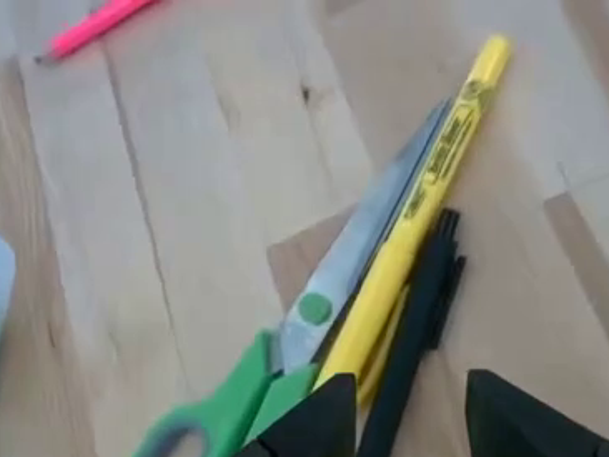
If the robot exchanged the positions of the green-handled scissors at (267,384) and the yellow marker at (388,273), would the green-handled scissors at (267,384) appear on the right or left of the yellow marker at (388,273)?

right

If a laser pointer's dot moved from the yellow marker at (388,273) to the green-handled scissors at (267,384) on a screen displaying this picture, would it travel left or right?

left

If the photo were rotated 90 degrees clockwise, which would be further left: the yellow marker at (388,273) or the green-handled scissors at (267,384)?

the green-handled scissors

